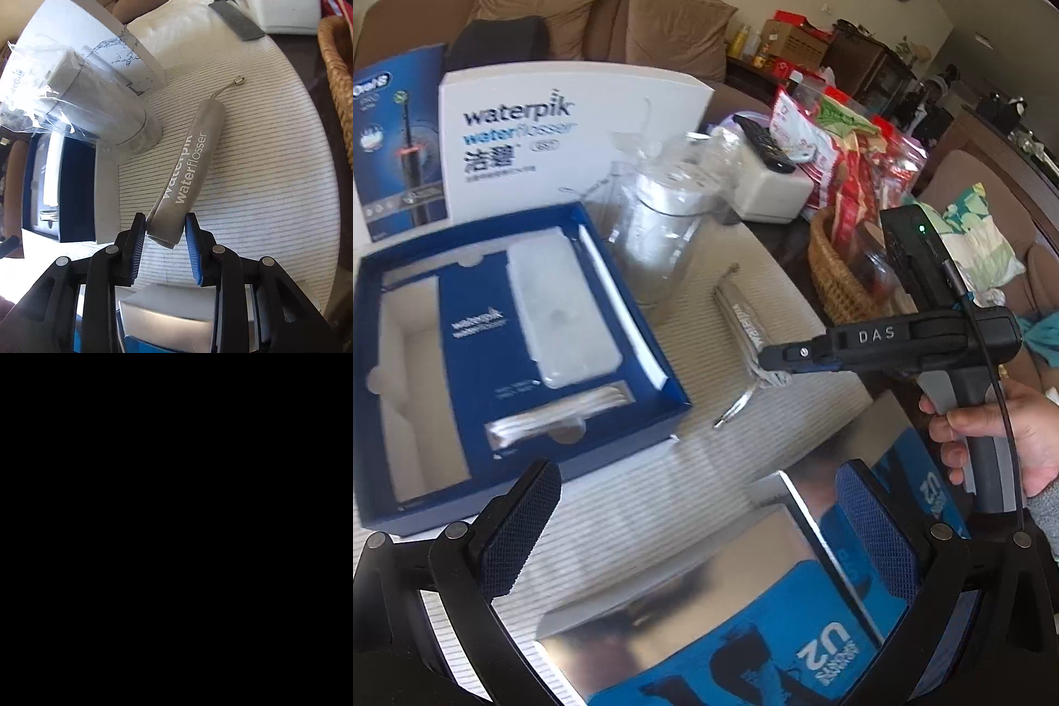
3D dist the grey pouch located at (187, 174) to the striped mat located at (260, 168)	2.3 inches
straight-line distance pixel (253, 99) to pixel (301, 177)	3.1 inches
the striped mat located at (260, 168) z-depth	4.6 inches
